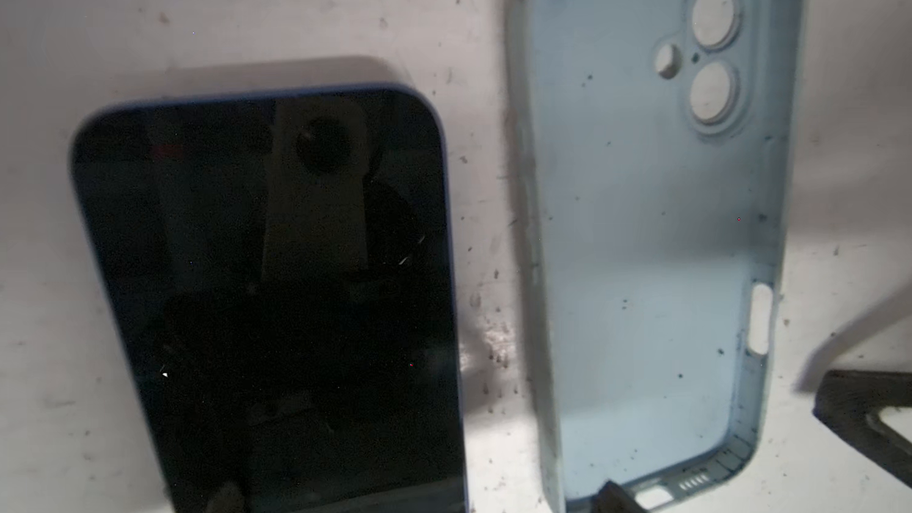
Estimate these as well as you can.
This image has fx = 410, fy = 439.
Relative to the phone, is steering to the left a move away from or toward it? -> toward
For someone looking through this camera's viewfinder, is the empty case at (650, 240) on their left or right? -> right
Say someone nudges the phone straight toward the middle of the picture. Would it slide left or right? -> right
